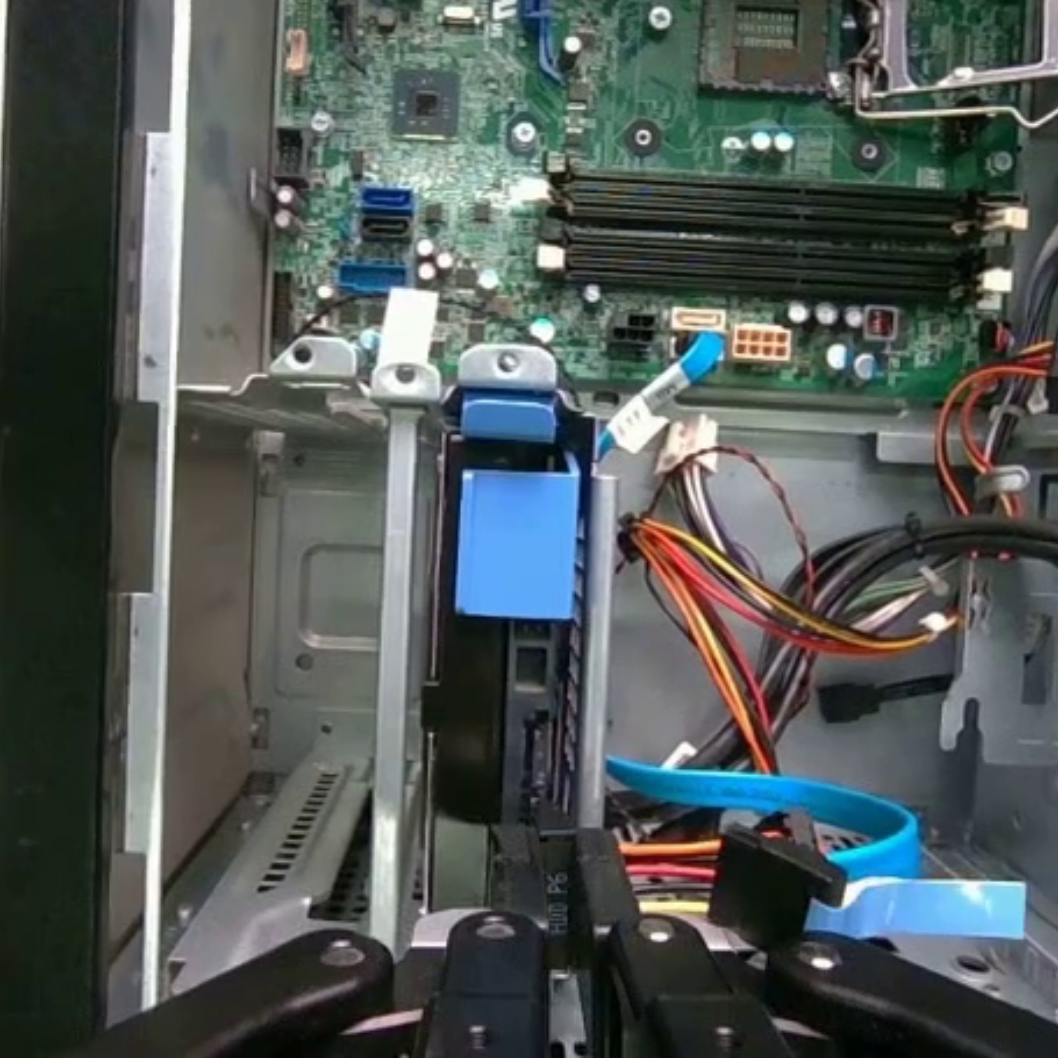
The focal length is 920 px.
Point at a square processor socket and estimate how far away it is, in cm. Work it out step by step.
Location: (768, 12)
Opposite edges: (703, 24), (828, 34)
Size in pixels = sqrt((828 - 703)^2 + (34 - 24)^2) = 125 px
Actual size ≈ 4.1 cm
Distance = focal length * actual size / size in pixels = 920 * 4.1 / 125 = 30.2 cm
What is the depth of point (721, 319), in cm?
29.6
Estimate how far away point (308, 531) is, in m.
0.318
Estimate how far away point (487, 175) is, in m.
0.300
